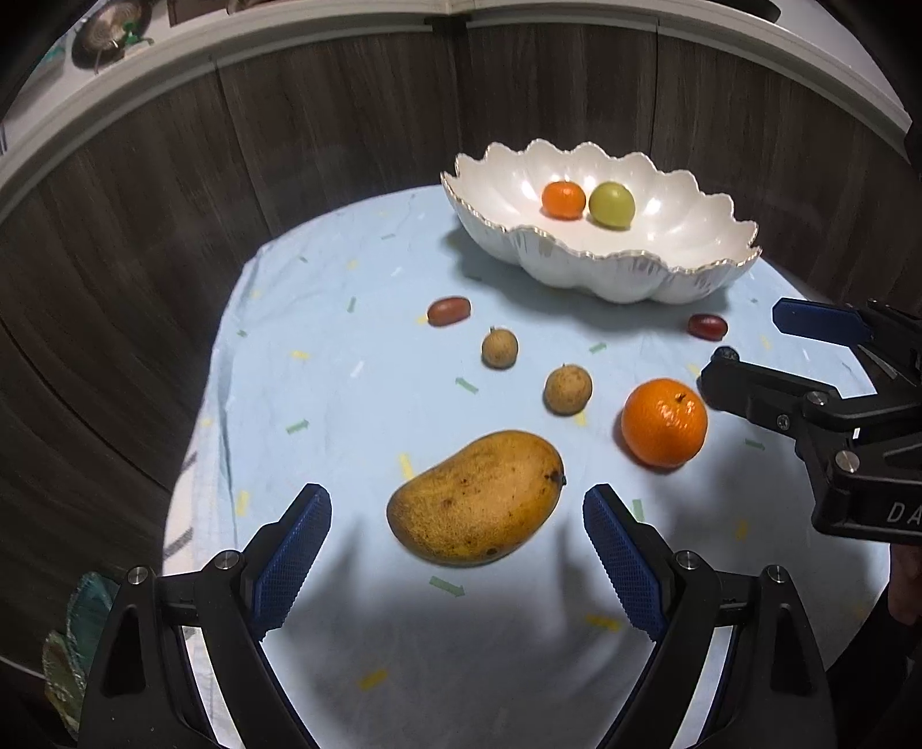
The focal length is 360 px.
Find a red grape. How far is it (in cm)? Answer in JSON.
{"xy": [448, 311], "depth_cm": 23.4}
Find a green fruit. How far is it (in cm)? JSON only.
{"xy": [612, 203], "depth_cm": 28.1}
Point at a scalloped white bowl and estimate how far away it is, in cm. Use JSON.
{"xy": [680, 283], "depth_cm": 18.0}
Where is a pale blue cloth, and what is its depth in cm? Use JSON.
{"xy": [323, 369], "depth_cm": 22.1}
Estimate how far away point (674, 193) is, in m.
0.290
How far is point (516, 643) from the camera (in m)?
0.117
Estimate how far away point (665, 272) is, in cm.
17.0
